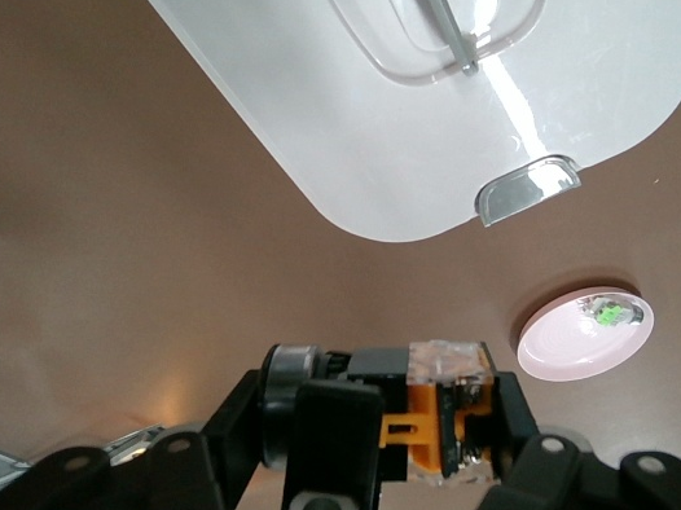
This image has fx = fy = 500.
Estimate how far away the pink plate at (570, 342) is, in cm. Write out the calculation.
True span ≈ 18.0 cm
Edges: (518, 360), (649, 307)
Span in the image = √((649 − 518)² + (360 − 307)²) = 141 px
Depth = focal length × true span ÷ span in the image = 500 × 18.0 ÷ 141 = 63.8 cm
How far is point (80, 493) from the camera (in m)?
0.097
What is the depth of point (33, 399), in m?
0.605
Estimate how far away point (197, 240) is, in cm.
48.7
